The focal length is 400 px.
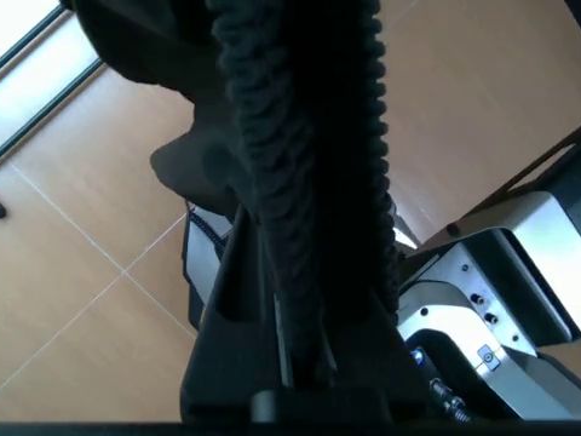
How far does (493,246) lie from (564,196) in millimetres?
69

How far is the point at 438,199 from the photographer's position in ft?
4.470

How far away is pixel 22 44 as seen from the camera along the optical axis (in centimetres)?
100.1

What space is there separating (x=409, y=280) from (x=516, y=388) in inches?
5.25

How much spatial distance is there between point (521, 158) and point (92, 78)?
1.390 meters

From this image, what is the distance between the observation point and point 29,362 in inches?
43.62

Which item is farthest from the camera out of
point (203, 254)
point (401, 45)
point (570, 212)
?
point (401, 45)

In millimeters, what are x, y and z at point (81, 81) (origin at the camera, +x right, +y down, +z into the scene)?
(-587, -384, 1055)

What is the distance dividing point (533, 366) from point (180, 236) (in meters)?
0.967

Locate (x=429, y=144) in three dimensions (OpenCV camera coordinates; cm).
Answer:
(44.5, -23.9, 133.4)

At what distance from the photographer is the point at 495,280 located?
388 mm

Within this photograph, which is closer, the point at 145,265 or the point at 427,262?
the point at 427,262

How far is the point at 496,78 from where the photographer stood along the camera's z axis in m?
1.366

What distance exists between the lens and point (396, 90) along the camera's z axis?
1283 millimetres

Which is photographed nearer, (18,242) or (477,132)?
(18,242)

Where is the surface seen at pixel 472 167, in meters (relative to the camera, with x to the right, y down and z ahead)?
(0.600, -0.168, 1.379)

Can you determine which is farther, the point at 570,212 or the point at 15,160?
the point at 15,160

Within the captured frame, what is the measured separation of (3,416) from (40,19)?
3.783ft

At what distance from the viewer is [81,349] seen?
1141 mm

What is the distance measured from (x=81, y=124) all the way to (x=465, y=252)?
3.498 feet

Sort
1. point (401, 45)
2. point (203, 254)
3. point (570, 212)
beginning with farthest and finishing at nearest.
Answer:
1. point (401, 45)
2. point (203, 254)
3. point (570, 212)

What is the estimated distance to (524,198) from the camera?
368mm

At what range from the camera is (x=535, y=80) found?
1.399m
